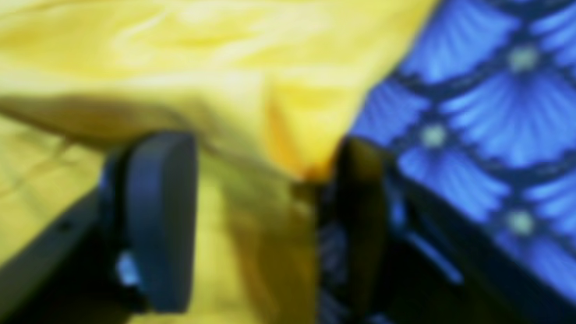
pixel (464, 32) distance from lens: 11.2 cm.
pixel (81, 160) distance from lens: 14.1 cm.
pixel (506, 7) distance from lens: 10.8 cm.
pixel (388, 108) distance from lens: 10.9 cm.
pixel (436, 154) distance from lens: 11.6 cm.
